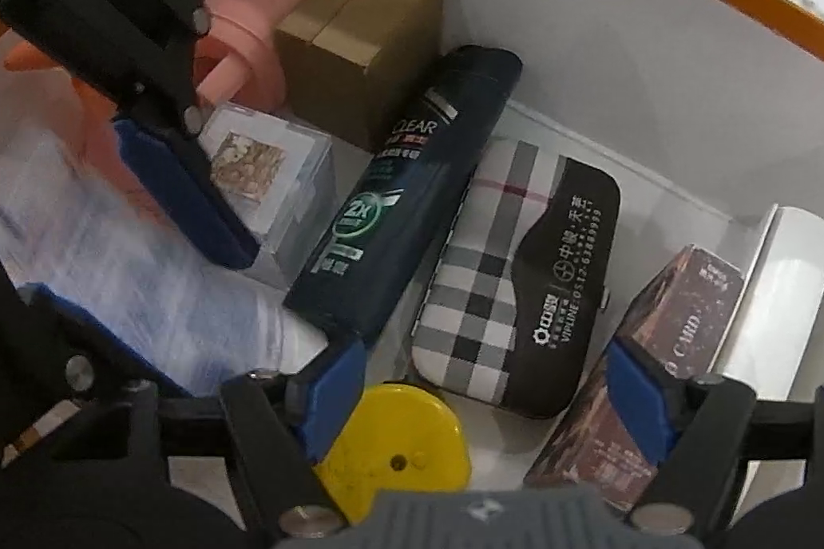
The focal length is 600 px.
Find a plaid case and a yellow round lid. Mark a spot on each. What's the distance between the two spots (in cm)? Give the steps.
Plaid case: at (517, 287), depth ≈ 22.2 cm
Yellow round lid: at (402, 438), depth ≈ 18.9 cm
Gap across the image ≈ 6.2 cm
Depth gap = 22.2 − 18.9 = 3.3 cm
Distance = √(gap across the image² + depth gap²) = √(6.2² + 3.3²) = 7.0 cm
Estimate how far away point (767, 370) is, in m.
0.177
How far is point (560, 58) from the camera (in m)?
0.243
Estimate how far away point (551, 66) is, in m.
0.249
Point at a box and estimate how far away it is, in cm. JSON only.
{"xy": [358, 42], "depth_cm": 21.5}
